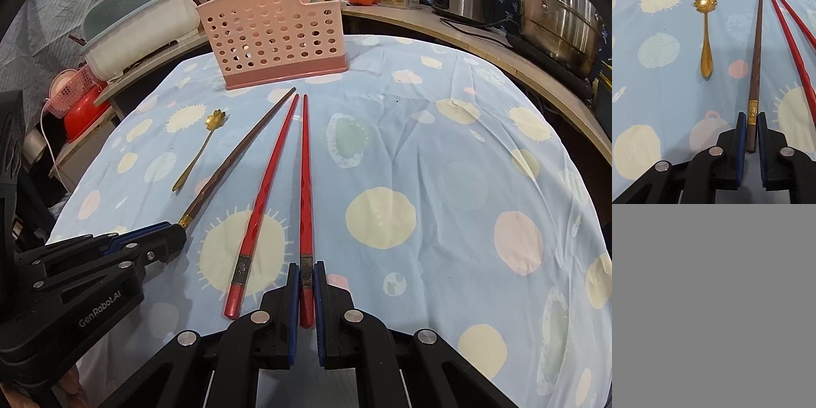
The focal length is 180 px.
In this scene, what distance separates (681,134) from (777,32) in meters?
0.144

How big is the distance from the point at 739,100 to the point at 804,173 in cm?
9.0

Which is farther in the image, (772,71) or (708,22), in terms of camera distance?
(708,22)

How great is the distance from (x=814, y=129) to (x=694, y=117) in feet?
0.323

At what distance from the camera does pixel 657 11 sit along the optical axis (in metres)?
0.199

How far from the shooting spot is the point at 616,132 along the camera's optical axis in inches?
5.38

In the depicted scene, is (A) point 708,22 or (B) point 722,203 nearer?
(B) point 722,203

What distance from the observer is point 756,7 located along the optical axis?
192mm

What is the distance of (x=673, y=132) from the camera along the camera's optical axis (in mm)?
136

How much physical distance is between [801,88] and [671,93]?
0.115m

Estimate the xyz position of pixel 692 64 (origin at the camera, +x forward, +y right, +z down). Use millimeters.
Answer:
(163, -21, -34)

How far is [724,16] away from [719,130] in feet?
0.431

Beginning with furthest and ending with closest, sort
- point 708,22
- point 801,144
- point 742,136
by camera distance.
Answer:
point 708,22
point 801,144
point 742,136

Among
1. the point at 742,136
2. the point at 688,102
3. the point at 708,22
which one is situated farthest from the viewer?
the point at 708,22

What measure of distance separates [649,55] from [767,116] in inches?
5.07

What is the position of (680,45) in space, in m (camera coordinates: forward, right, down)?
(0.173, -0.035, -0.056)

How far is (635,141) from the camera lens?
133 mm

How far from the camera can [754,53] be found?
163 millimetres

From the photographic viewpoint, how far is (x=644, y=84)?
15.6 centimetres

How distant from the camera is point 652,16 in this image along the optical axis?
0.639ft

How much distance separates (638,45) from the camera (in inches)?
6.96

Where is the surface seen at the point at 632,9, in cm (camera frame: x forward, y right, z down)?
(20.5, -12.2, -12.1)

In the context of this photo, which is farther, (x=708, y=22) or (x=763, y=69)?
(x=708, y=22)
